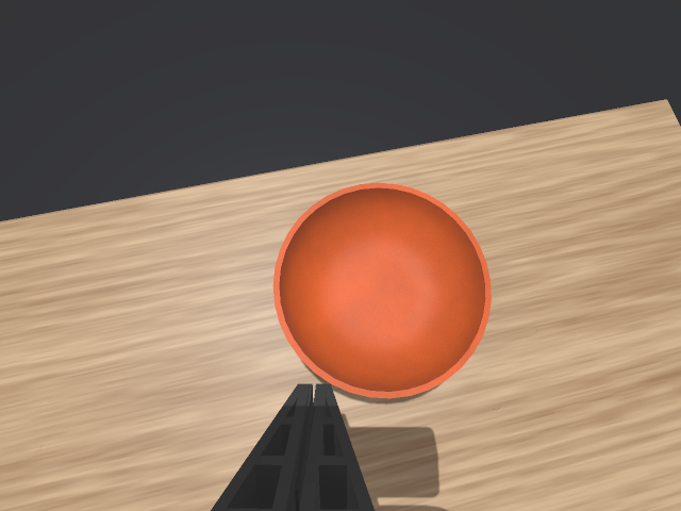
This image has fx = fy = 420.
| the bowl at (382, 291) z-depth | 0.24 m |
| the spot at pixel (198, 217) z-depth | 0.25 m |
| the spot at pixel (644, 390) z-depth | 0.23 m |
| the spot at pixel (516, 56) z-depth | 1.13 m |
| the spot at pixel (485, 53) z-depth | 1.13 m |
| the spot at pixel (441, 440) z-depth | 0.22 m |
